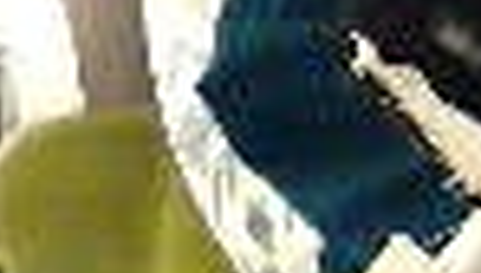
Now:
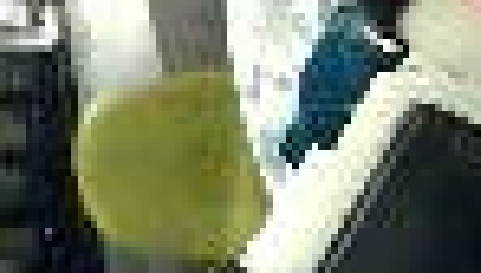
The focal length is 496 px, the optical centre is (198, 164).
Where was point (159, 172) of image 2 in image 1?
[78, 222]
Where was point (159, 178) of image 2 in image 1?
[76, 227]
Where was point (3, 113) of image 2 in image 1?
out of view
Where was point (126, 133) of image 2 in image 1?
[45, 179]
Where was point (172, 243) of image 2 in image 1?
out of view
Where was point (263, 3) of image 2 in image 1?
out of view
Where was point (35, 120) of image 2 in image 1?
out of view
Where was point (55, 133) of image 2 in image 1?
out of view
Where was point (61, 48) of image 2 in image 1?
out of view
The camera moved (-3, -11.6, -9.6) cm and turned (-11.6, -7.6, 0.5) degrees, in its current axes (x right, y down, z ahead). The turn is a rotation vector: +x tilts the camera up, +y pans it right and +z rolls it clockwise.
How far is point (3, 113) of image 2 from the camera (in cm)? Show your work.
In image 1: out of view, so can't triangulate
Estimated depth ≈ 405.9 cm
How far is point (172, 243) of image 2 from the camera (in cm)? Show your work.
In image 1: out of view, so can't triangulate
Estimated depth ≈ 123.9 cm
